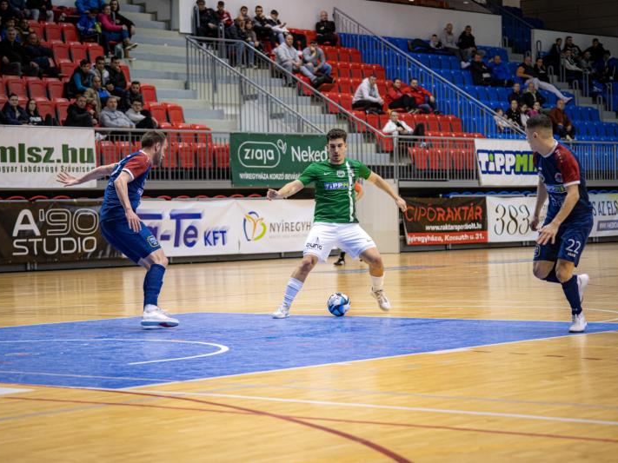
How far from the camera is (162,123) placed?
1021 inches

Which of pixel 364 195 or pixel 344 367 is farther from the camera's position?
pixel 364 195

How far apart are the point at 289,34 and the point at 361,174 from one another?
19630 mm

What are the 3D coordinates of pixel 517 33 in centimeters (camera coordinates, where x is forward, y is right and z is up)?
(4122, 812, 772)

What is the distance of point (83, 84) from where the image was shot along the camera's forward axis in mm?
24860

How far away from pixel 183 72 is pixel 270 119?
2978mm

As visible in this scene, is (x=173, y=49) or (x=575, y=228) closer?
(x=575, y=228)

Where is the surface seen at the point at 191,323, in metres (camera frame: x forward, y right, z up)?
(11.54, -1.28, -1.01)

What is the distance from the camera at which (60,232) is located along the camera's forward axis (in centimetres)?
2348

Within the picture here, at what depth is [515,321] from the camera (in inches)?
427

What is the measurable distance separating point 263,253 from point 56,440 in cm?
2147

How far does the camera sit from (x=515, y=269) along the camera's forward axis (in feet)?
66.1

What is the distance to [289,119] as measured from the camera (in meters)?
28.4

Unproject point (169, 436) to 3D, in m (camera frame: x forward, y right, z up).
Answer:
(5.37, -0.71, -1.05)

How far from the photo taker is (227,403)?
6.31 metres

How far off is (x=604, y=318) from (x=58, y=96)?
17134mm

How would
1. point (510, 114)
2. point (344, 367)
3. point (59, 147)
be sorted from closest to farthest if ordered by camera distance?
point (344, 367) → point (59, 147) → point (510, 114)

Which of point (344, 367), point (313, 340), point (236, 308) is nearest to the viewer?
point (344, 367)

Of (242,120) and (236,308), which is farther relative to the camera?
(242,120)

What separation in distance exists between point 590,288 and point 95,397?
10245 mm

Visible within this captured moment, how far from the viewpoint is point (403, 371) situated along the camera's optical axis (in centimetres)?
756

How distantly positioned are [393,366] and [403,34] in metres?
31.0

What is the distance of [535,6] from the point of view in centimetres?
4502
